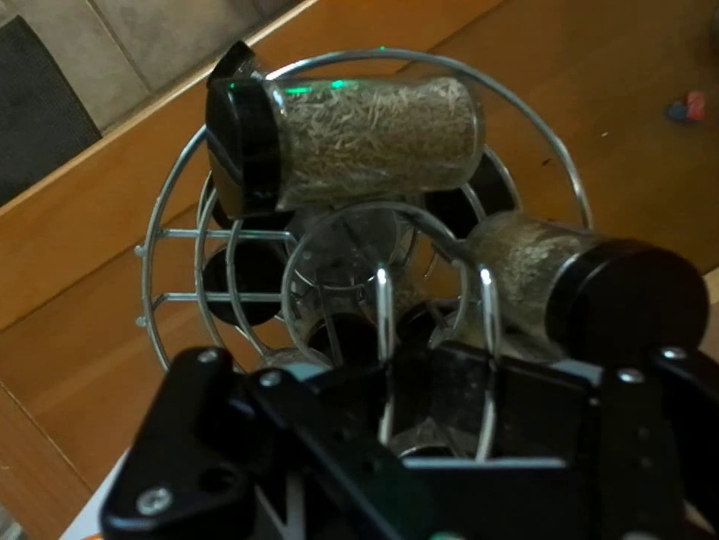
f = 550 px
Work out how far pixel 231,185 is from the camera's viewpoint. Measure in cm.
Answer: 17.9 cm from the camera.
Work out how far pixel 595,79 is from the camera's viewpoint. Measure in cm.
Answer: 48.2 cm from the camera.
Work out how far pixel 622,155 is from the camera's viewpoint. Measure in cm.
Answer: 50.0 cm from the camera.
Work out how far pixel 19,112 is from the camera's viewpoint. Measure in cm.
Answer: 120.8 cm from the camera.
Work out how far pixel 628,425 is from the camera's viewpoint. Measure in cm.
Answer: 10.0 cm from the camera.
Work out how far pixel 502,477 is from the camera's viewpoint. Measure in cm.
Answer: 9.4 cm from the camera.
